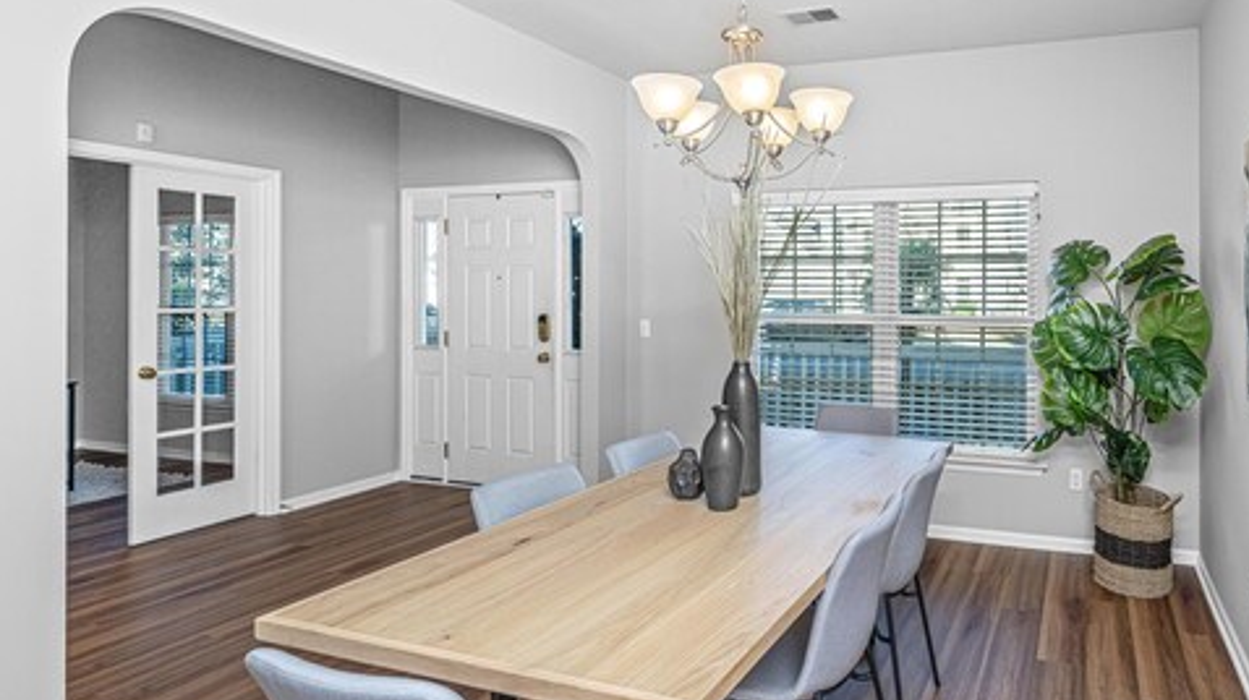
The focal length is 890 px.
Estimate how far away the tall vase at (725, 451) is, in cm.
242.0
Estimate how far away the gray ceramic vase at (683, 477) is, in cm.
257.2
